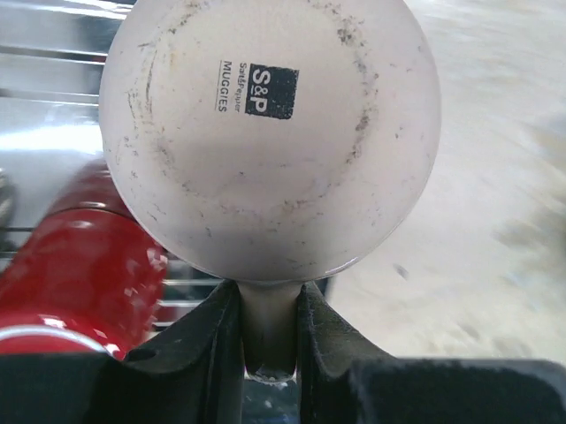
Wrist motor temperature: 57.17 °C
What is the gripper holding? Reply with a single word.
Mug
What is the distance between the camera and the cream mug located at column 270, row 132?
Approximately 0.080 m
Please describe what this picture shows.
A close view of the scuffed white underside of a mug between two black gripper fingers, with shiny red items on a metal rack at the left and a pale, blurry surface at the right.
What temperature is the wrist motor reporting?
The wrist motor is reporting 57.17 °C.
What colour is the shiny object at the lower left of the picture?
Red
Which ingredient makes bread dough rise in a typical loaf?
Yeast
